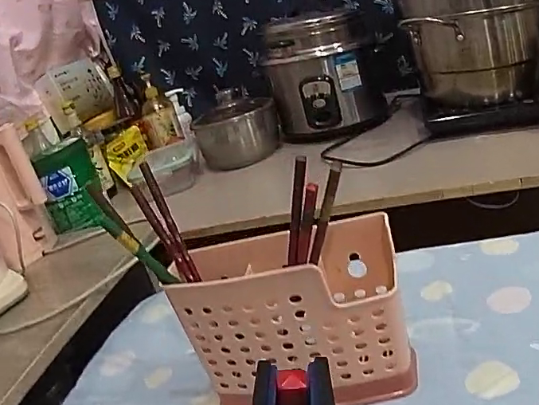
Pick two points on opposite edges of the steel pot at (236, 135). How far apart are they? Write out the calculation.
Real size ~ 17.6 cm
Edges: (196, 139), (276, 116)
Size in the image = sqrt((276 - 196)**2 + (139 - 116)**2) = 83 px
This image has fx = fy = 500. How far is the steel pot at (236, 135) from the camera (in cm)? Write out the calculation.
Depth = focal length * real size / size in the image = 500 * 17.6 / 83 = 106.0 cm
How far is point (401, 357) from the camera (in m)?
0.398
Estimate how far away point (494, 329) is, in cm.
44.3
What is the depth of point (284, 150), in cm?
104.8
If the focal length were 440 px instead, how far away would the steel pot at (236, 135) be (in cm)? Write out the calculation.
Depth = focal length * real size / size in the image = 440 * 17.6 / 83 = 93.3 cm
